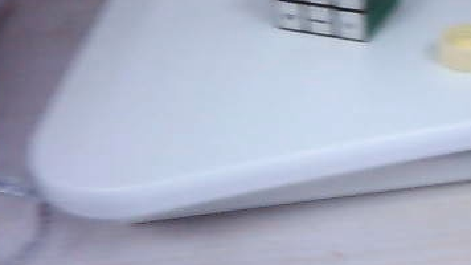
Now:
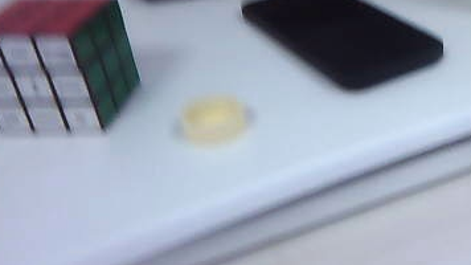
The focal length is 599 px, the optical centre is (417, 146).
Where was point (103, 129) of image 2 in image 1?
[368, 38]
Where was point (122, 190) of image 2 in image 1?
[379, 97]
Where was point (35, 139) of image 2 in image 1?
[305, 38]
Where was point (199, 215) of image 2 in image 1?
[447, 135]
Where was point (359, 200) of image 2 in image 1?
out of view
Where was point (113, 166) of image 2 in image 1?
[372, 74]
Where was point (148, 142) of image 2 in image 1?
[405, 58]
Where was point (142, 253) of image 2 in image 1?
[390, 160]
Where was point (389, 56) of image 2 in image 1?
out of view
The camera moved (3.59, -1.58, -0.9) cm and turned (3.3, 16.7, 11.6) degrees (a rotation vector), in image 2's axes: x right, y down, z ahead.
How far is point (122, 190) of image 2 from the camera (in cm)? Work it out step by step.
Same point in image 1: (379, 97)
Lens distortion: small
Corrected for the turn = (379, 97) rotated by (-3.3, -16.7, -11.6) degrees = (190, 157)
Disparity in x = 190 - 122 = 68 px
Pixels from centre = 190 - 417 = -227 px
Depth = (focal length · move right - pixels from centre · move ahead) / disparity = (599 · 3.59 - (-227) · (-0.9)) / 68 = (2150.41 - 204.3) / 68 = 1946.11 / 68 = 28.6 cm
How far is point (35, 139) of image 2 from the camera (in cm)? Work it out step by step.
Same point in image 1: (305, 38)
Lens distortion: small
Corrected for the turn = (305, 38) rotated by (-3.3, -16.7, -11.6) degrees = (92, 109)
Disparity in x = 92 - 35 = 57 px
Pixels from centre = 92 - 417 = -325 px
Depth = (focal length · move right - pixels from centre · move ahead) / disparity = (599 · 3.59 - (-325) · (-0.9)) / 57 = (2150.41 - 292.5) / 57 = 1857.91 / 57 = 32.6 cm
